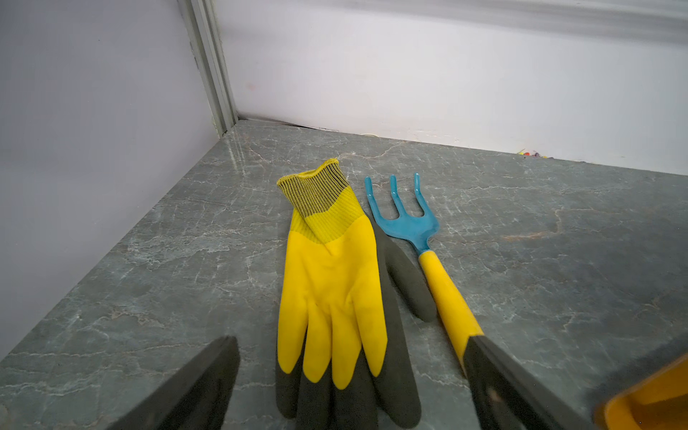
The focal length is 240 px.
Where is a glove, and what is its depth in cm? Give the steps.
Location: (338, 305)
Edges: (282, 293), (430, 295)
Size in pixels = sqrt((430 - 282)^2 + (295 - 293)^2) = 148 px
Physical size: about 12.1 cm
Depth = focal length * physical size / size in pixels = 240 * 12.1 / 148 = 19.6 cm
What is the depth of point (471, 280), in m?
0.24
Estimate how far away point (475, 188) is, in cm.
33.8
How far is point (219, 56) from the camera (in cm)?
39.8
